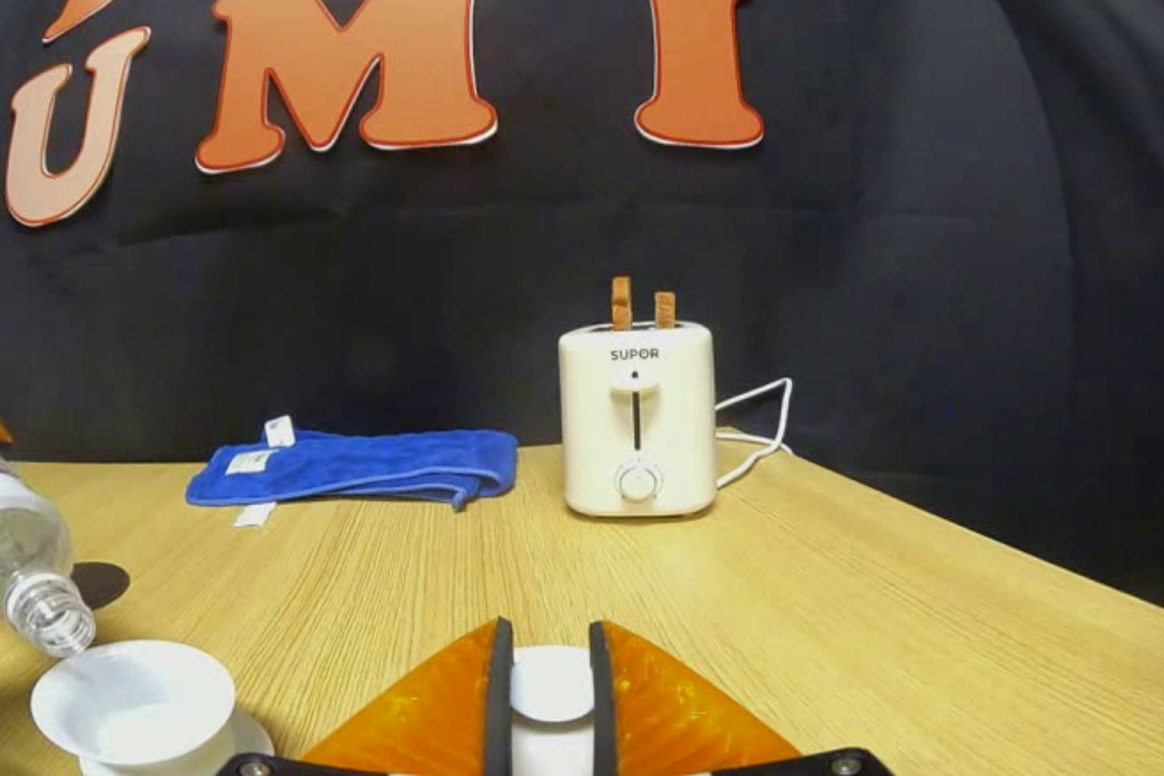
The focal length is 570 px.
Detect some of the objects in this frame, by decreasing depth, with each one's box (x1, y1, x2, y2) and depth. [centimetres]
1. blue towel: [186, 431, 517, 510]; 55.7 cm
2. white toaster: [558, 321, 718, 517]; 42.4 cm

